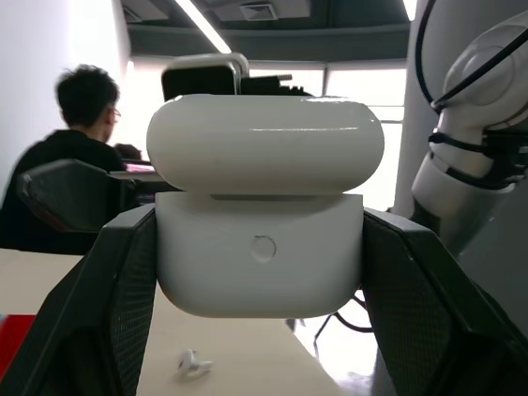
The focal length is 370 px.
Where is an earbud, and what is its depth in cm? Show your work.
Position in the image: (191, 368)
Edges: (178, 364), (212, 364)
Size in the image = 212 − 178 = 34 px
Actual size ≈ 3.2 cm
Depth = focal length × actual size ÷ size in the image = 370 × 3.2 ÷ 34 = 34.8 cm
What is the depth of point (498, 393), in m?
0.06
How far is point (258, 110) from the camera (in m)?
0.08
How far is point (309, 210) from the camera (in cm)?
8.7
